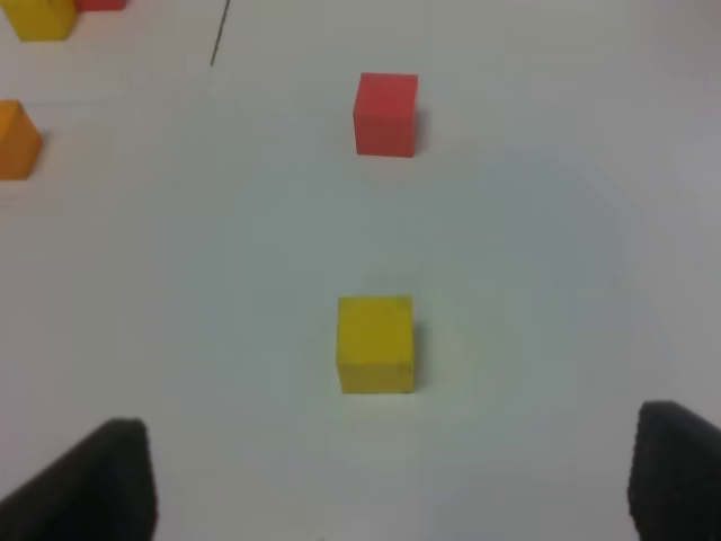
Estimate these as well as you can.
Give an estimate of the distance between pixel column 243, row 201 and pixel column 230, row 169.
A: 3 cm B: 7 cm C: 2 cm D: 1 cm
A
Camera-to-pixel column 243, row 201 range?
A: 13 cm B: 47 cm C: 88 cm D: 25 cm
B
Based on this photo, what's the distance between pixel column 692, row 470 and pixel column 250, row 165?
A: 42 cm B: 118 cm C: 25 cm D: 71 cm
A
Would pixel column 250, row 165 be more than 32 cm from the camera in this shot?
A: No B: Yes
B
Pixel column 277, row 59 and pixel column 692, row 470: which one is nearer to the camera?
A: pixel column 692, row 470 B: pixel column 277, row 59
A
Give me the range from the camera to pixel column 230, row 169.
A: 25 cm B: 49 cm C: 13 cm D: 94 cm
B
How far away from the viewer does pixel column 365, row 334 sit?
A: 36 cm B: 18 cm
A
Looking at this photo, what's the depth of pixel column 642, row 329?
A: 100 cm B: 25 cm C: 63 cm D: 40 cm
D
